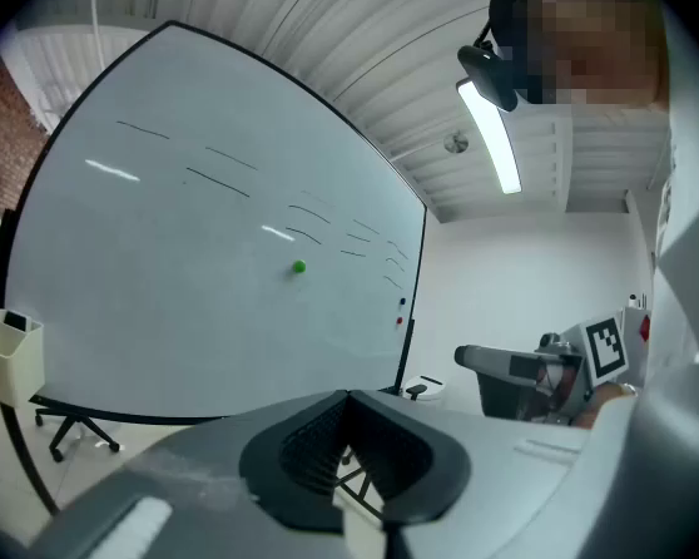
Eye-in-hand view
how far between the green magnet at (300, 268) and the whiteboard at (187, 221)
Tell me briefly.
Straight-line distance, the green magnet at (300, 268) to the whiteboard at (187, 221): 10.2 in.

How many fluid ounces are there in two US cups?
Two US cups hold 16 US fluid ounces.

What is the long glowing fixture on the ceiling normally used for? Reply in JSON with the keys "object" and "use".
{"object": "ceiling light", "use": "lighting up the room"}

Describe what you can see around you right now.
I'm in a bright room with white walls and a white corrugated ceiling, facing a large board with a few short dark lines drawn on it and some small coloured round pieces stuck to it. My dark gripper is at the bottom of the view. On the right there is another device with a black-and-white square marker on it, and part of a person is visible at the top right.

